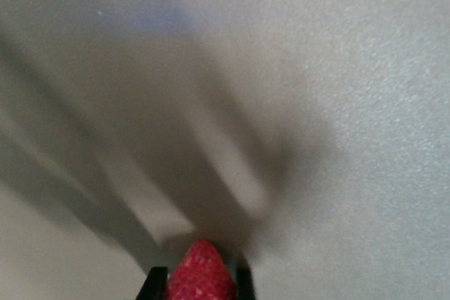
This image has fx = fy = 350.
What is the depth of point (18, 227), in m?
0.155
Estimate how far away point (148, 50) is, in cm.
10.5
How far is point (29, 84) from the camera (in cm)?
11.6
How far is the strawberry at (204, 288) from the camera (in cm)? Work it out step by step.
Real size ≈ 2.8 cm
Edge pixels: (166, 288), (236, 288)
Apparent size = 236 - 166 = 70 px
Depth = focal length × real size / apparent size = 350 × 2.8 / 70 = 14.0 cm
